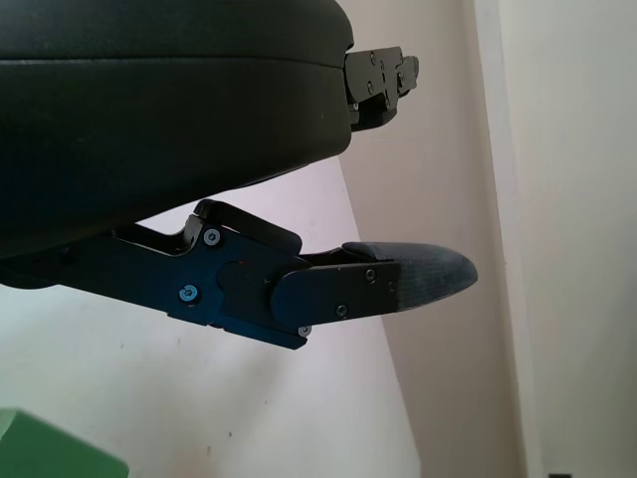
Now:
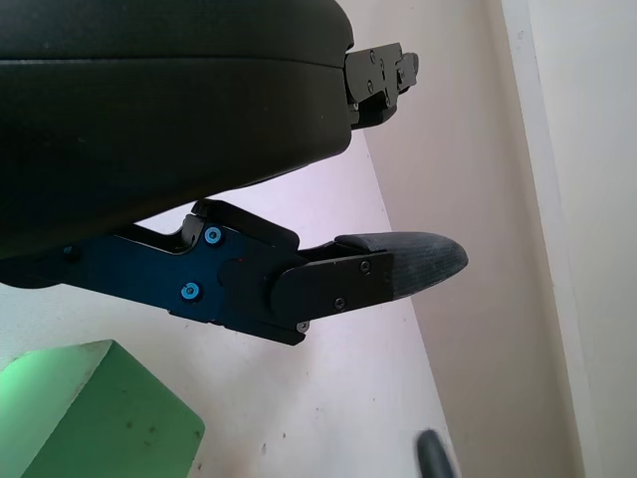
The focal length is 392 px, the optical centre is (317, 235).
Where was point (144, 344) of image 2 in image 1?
[75, 374]
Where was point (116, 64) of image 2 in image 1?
on the gripper
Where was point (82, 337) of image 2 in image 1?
out of view
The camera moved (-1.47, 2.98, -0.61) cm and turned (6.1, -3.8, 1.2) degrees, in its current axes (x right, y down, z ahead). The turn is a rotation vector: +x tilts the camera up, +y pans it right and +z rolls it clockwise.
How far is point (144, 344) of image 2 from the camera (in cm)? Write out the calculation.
Match in image 1: (75, 374)
Lens distortion: small
Without the rotation = (75, 374) rotated by (-6.1, 3.8, -1.2) degrees = (103, 421)
Parallax in y = 421 - 344 = 77 px
Pixels from centre = 421 - 235 = 186 px
Depth = (focal length * move down - pixels from centre * move ahead) / parallax = (392 * 2.98 - 186 * (-0.61)) / 77 = (1168.16 - (-113.46)) / 77 = 1281.62 / 77 = 16.6 cm
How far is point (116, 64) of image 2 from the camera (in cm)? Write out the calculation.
Match in image 1: it moves with the camera, so can't triangulate
Depth by eye ~ 4.9 cm
